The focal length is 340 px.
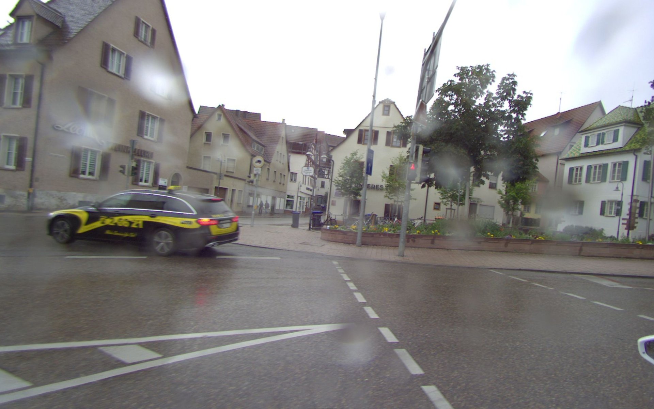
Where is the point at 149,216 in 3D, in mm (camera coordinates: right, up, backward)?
(-4138, -208, -7688)

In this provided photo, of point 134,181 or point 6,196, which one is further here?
point 134,181

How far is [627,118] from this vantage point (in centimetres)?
2987

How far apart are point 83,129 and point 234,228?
17220 millimetres

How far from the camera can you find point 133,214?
25.7 feet

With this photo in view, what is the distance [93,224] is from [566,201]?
1573 inches

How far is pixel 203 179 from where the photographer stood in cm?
3035

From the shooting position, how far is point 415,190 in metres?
28.9

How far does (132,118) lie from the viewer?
22427 millimetres

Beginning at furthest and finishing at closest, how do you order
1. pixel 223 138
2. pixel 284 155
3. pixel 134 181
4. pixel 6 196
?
pixel 284 155 > pixel 223 138 > pixel 134 181 > pixel 6 196

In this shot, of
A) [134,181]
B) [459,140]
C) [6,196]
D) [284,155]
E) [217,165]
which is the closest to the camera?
[459,140]

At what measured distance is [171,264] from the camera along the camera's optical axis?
700cm

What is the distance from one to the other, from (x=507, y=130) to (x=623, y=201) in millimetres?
23354

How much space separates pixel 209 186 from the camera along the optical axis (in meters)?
31.5

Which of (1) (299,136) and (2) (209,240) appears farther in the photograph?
(1) (299,136)

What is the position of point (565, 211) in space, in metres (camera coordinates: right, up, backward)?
(24.24, -0.45, -34.39)

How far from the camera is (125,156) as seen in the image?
72.7 feet

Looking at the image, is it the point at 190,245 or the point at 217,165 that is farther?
the point at 217,165

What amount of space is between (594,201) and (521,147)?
25.2 m

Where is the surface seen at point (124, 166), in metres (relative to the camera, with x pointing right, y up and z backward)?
(-11.94, 2.29, -19.57)

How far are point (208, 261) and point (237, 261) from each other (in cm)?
64

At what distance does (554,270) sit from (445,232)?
13.8 ft

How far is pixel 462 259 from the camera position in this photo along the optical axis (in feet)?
31.7
